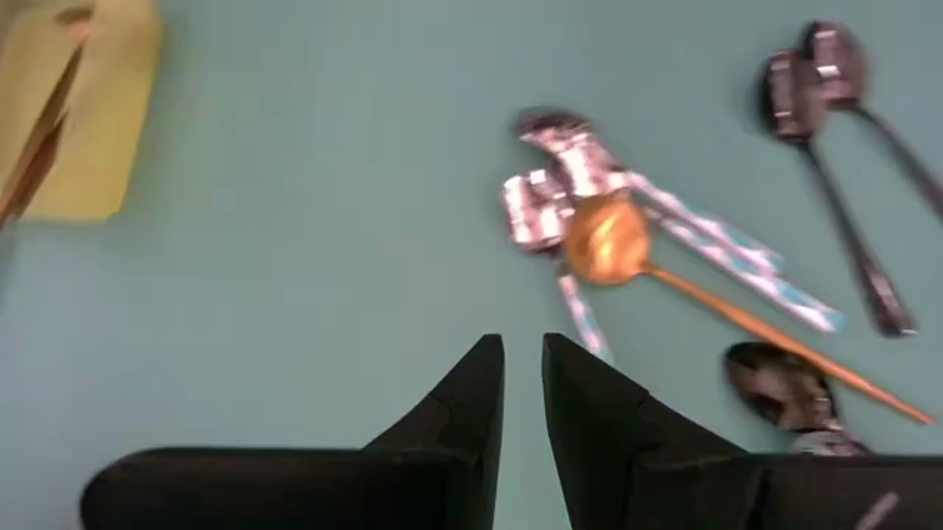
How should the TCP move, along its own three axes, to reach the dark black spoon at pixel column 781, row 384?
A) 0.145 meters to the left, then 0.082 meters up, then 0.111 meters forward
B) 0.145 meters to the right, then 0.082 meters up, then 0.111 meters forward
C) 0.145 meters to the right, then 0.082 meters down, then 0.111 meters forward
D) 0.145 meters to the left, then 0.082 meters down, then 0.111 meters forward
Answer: C
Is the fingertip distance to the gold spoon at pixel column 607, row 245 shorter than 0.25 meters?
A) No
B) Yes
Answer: B
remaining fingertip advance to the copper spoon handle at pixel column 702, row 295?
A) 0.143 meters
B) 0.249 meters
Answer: A
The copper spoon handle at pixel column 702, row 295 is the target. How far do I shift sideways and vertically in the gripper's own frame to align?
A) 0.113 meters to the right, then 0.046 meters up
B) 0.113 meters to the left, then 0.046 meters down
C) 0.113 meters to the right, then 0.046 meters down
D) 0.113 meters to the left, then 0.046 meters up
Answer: C
